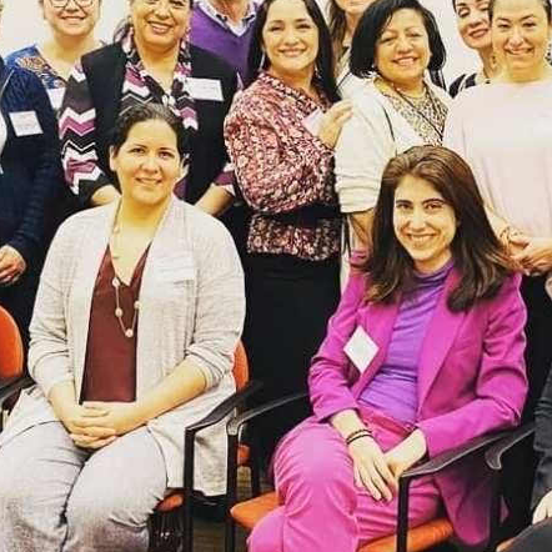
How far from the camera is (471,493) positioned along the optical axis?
255cm

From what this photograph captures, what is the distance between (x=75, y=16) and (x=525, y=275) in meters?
1.72

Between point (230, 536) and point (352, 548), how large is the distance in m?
0.34

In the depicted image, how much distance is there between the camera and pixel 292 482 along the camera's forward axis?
2469mm

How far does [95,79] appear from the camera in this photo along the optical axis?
3.40 metres

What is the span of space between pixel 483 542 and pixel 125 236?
3.58 feet

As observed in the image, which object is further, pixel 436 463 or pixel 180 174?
pixel 180 174

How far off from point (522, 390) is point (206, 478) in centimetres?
73

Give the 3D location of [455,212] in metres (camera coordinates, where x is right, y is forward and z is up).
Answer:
(0.39, 2.67, 0.14)

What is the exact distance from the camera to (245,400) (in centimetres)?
283

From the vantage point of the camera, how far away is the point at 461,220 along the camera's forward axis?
2.67 m

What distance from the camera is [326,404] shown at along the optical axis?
2.71 metres

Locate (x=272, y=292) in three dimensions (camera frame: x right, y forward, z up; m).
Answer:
(-0.01, 3.25, -0.04)

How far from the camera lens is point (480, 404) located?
102 inches

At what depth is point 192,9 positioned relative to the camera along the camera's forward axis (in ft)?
12.9

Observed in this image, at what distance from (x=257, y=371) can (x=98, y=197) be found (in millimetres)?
629

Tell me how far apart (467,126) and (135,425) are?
3.51 feet

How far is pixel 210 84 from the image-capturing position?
345 centimetres

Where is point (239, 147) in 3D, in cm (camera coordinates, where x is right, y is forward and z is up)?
(-9, 317, 33)

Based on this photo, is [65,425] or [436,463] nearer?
[436,463]
